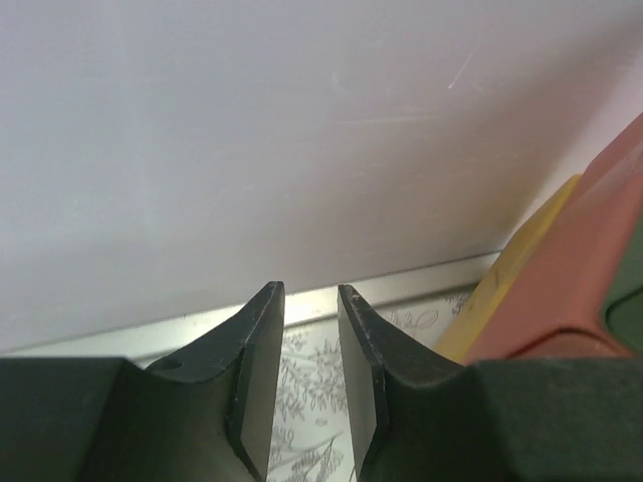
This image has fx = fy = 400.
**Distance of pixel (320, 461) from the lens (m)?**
I'd say 0.19 m.

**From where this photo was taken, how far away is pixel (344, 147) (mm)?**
Roughly 175 mm from the viewpoint.

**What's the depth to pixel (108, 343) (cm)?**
Estimated at 21 cm.

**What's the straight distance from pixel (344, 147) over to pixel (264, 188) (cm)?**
They're about 4 cm apart.

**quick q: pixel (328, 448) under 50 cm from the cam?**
yes

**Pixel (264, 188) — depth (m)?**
Looks like 0.18 m.

